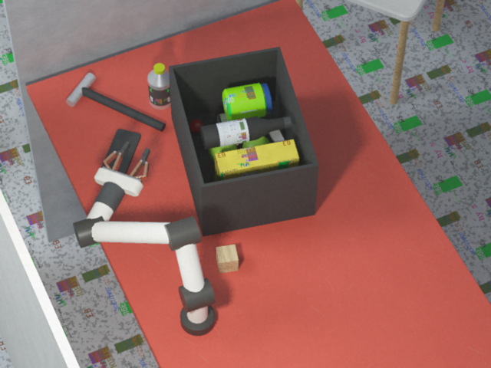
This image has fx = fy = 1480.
distance the cube at <227, 258> to the jar at <247, 101>: 0.4 m
est. distance pixel <241, 278> to the phone at <117, 145>: 0.5 m
sensor-to-phone at <117, 145> distance: 4.0 m
